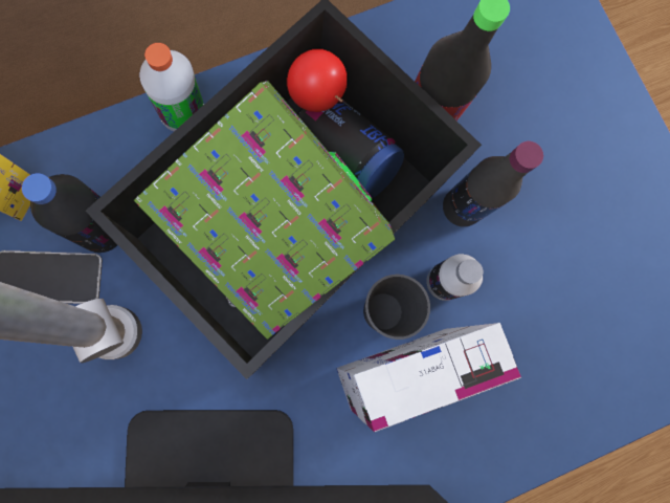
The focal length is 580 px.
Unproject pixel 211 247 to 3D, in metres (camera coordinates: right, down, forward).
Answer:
(-0.131, -0.004, 0.610)

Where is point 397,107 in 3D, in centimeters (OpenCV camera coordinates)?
(8.0, -18.5, 74.9)

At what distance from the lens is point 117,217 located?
2.258 feet

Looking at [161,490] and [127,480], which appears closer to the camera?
[161,490]

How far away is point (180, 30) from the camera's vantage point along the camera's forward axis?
1166 millimetres

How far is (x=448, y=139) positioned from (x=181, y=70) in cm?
33.9

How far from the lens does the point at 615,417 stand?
2.693 feet

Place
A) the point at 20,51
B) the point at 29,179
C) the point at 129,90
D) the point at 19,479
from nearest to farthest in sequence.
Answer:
the point at 29,179 < the point at 19,479 < the point at 20,51 < the point at 129,90

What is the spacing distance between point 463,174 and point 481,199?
0.150 m

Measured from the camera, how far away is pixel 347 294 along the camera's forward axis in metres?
0.816

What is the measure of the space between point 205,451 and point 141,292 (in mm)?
230

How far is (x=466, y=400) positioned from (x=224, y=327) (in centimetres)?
34.7

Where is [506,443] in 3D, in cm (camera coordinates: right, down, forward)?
(23.2, 26.1, 80.2)

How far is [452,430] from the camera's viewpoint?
2.620 ft

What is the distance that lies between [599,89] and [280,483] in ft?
2.421

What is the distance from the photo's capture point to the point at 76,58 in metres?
1.102

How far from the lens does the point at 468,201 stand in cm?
75.0

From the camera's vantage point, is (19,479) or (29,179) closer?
(29,179)

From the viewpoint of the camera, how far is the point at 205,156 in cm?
58.0

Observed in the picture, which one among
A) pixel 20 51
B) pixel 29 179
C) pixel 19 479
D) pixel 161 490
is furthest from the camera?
pixel 20 51

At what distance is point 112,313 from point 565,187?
666 millimetres

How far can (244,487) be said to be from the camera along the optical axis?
0.682 m
